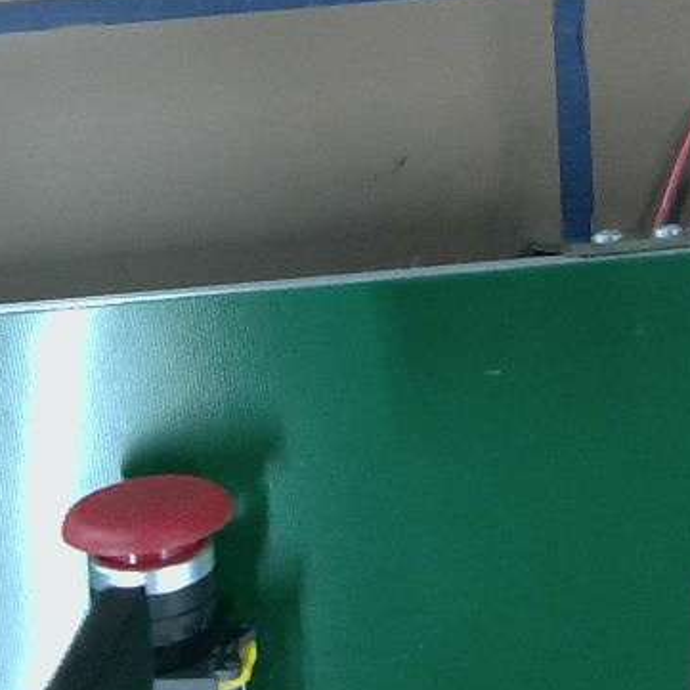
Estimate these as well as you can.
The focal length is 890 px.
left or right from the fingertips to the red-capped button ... Left.
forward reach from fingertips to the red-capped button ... 5 cm.
